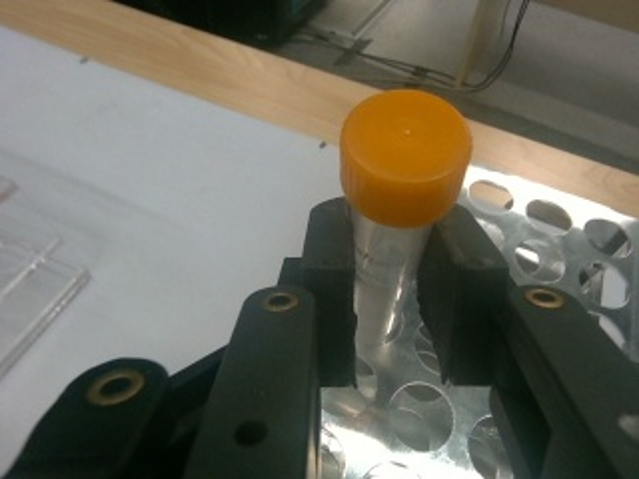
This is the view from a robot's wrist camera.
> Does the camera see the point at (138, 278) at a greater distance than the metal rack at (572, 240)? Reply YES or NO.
YES.
